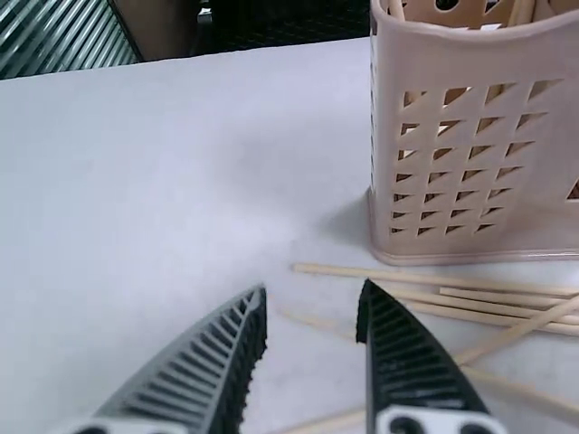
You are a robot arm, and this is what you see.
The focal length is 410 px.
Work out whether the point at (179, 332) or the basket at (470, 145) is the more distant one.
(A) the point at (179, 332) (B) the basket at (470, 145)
(A)

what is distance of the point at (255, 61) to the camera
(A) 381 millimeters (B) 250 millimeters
(A)

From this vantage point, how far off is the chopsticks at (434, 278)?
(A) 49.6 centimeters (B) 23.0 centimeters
(B)

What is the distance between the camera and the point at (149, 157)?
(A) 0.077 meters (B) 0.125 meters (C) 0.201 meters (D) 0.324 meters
(D)

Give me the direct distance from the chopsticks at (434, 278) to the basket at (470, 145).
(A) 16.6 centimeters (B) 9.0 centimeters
(B)

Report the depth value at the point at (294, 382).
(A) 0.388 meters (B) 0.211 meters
(B)

